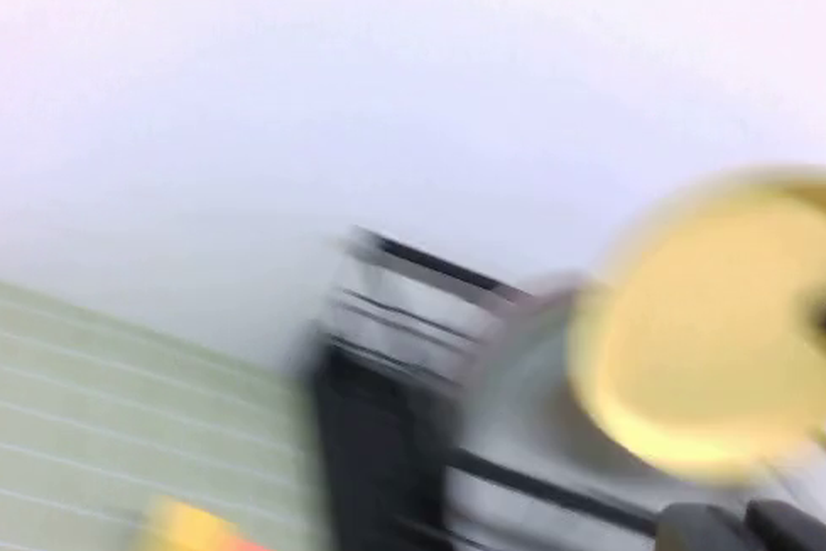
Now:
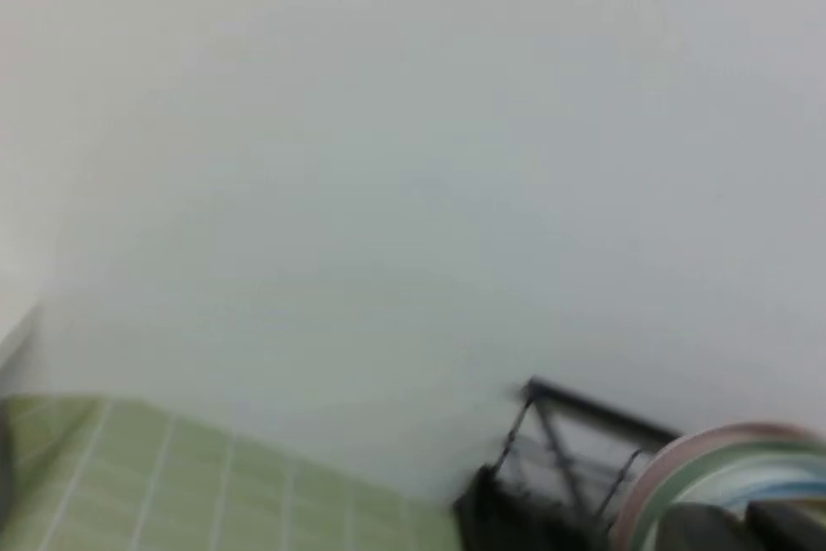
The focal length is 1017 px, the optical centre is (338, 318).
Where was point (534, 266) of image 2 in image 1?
[383, 131]
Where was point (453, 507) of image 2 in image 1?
[302, 380]
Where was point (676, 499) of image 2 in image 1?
[514, 370]
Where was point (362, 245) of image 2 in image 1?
[201, 107]
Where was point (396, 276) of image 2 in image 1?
[238, 141]
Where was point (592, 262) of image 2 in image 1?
[442, 128]
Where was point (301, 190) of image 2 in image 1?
[131, 44]
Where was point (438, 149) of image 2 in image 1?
[280, 2]
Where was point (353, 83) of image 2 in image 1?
out of view
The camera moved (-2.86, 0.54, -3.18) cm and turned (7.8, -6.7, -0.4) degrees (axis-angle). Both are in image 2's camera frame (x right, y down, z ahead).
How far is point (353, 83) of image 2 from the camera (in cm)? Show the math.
Same point in image 1: out of view, so can't triangulate
Depth ≈ 73.6 cm
